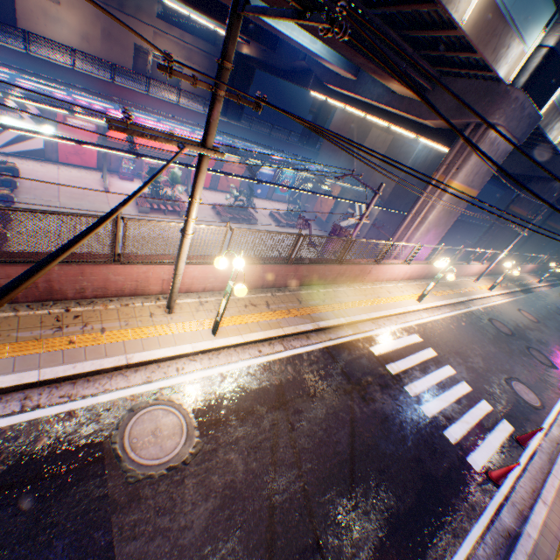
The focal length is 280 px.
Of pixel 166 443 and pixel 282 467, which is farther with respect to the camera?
pixel 282 467

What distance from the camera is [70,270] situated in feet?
19.4

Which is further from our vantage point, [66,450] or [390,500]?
[390,500]

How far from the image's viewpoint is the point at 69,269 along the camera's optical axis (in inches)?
232

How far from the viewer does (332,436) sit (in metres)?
6.40

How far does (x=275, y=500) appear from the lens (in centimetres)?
498

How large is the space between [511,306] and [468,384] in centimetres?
1320

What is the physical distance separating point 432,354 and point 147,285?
1025 centimetres

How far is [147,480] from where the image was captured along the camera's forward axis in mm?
4535

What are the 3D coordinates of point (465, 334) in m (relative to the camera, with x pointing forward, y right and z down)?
(13.14, 8.69, 2.57)

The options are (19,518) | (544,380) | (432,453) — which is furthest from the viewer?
(544,380)

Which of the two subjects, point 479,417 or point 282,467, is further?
point 479,417

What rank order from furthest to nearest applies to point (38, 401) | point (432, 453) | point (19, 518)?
point (432, 453) → point (38, 401) → point (19, 518)

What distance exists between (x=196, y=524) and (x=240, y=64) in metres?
40.9

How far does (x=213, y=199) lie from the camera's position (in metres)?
29.8

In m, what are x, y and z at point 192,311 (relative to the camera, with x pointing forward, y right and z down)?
(7.56, -2.35, 0.84)

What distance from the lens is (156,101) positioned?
77.8ft

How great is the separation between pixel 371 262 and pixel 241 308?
6.47 m

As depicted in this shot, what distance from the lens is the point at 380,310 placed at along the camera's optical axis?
1149 cm

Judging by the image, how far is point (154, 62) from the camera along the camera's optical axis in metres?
39.5

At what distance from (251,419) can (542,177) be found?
92.7ft

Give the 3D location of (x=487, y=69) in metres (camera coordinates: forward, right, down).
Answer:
(12.19, 9.05, -9.16)

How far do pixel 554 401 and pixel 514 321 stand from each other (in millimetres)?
7064
